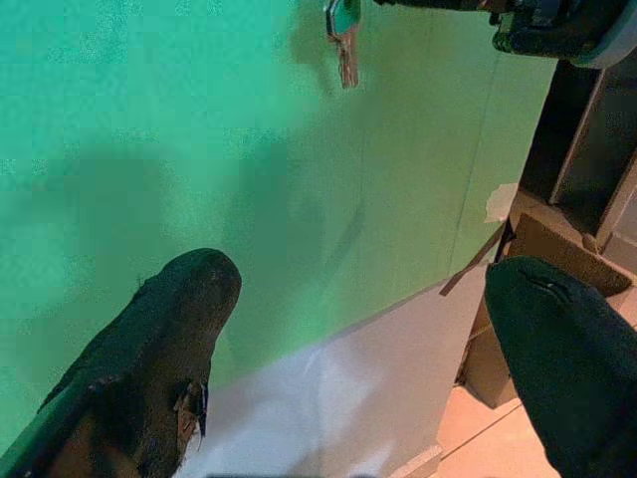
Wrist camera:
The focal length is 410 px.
what depth is the spot located at x=343, y=40 at
Roughly is fine. Write numbers in words.
=> Two hundred fifteen millimetres
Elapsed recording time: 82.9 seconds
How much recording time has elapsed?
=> 82.9 seconds
Compare the depth of the surface at x=233, y=395 and the surface at x=331, y=217; which is closer to the camera?
=> The surface at x=331, y=217
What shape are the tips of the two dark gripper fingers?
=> The tips of the gripper fingers are rounded.
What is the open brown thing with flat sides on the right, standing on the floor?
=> A cardboard box
Can you tell how far the surface at x=617, y=437 is from the camera? Roughly is fine. Write numbers in words.
=> Sixty-four millimetres
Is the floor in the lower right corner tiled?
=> Yes, it is tiled.
